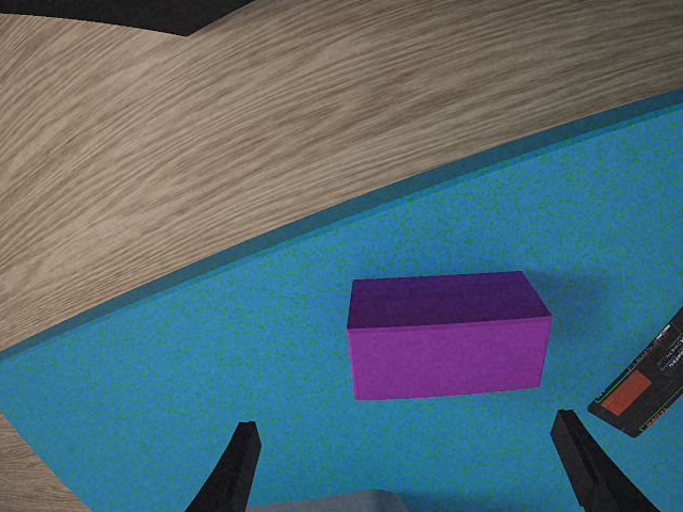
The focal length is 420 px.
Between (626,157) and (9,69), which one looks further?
(9,69)

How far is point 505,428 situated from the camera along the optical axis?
0.185 m

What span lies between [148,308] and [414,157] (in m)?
0.754

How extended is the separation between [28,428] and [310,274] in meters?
0.249

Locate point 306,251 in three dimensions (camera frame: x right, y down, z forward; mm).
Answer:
(-13, -2, 156)

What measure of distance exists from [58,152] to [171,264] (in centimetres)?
43.1

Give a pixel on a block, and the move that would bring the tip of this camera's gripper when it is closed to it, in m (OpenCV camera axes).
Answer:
[445, 335], offset (0.010, -0.033, -0.002)

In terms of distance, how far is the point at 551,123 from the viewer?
31.21 inches

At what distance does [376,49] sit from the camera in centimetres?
77.3

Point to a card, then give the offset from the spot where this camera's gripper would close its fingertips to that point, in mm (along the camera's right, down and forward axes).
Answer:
[666,365], offset (141, -2, 38)

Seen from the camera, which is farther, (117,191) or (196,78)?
(117,191)

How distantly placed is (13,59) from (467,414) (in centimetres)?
128.0

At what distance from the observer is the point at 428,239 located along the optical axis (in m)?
0.150

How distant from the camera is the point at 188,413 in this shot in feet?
0.644

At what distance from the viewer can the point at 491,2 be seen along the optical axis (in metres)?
0.709

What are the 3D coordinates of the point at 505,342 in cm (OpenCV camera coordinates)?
(5.1, 2.7, 12.3)

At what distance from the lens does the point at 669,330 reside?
0.513ft

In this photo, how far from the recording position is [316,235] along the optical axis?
154 mm
